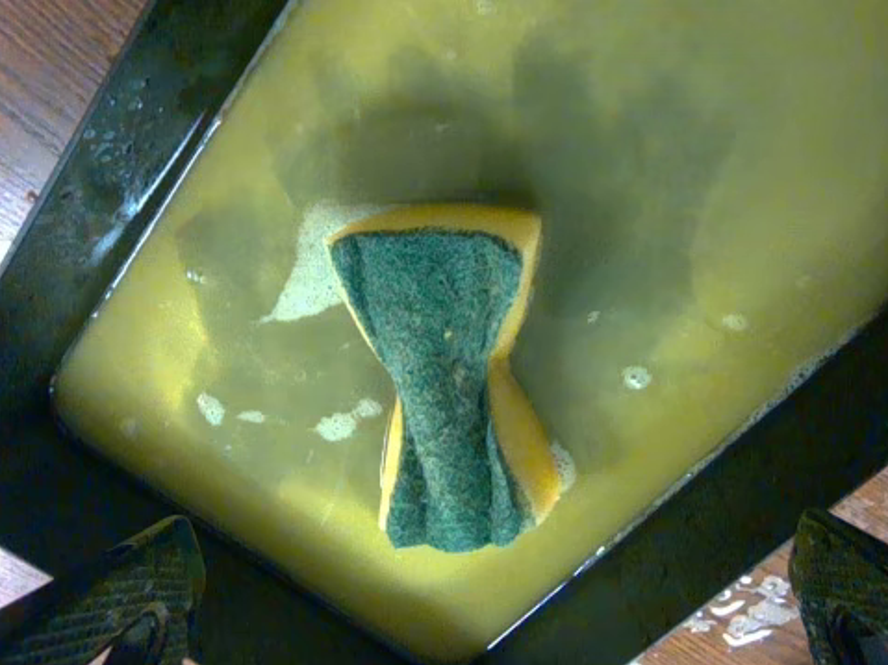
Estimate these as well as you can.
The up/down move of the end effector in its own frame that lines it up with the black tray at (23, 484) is 0.043 m down.
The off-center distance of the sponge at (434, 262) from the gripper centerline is 0.014 m left.
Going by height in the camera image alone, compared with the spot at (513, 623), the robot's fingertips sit higher.
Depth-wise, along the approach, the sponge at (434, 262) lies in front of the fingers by 0.059 m.
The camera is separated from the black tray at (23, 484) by 0.173 m.
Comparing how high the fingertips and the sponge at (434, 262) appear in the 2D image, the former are lower.
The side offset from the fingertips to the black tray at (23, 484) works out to 0.137 m left.
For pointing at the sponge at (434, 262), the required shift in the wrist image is up.
